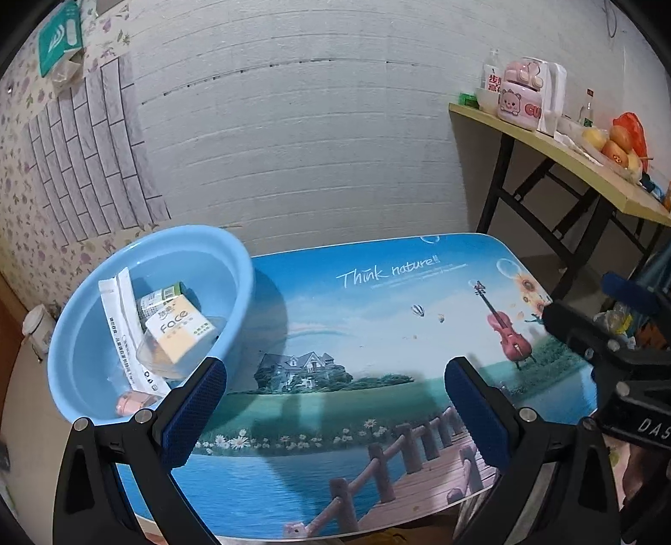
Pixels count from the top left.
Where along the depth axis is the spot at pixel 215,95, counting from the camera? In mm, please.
522

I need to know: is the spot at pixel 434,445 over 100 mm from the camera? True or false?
True.

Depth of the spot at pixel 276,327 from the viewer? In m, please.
0.285

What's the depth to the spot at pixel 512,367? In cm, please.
22.6

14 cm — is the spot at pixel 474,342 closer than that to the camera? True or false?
False.

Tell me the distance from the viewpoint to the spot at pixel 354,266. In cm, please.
36.0

